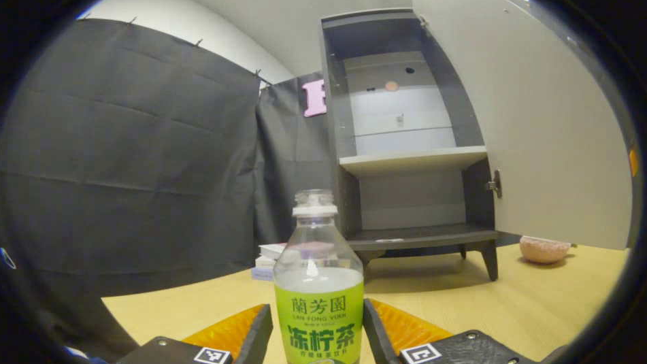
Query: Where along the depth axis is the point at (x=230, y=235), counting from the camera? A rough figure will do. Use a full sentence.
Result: Judging by eye, the point at (x=230, y=235) is 1030 mm from the camera.
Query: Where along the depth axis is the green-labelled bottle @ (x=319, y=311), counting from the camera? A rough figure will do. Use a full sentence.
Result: Judging by eye, the green-labelled bottle @ (x=319, y=311) is 97 mm from the camera.
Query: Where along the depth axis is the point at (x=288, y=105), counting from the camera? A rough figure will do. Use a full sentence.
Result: Judging by eye, the point at (x=288, y=105) is 1456 mm from the camera.
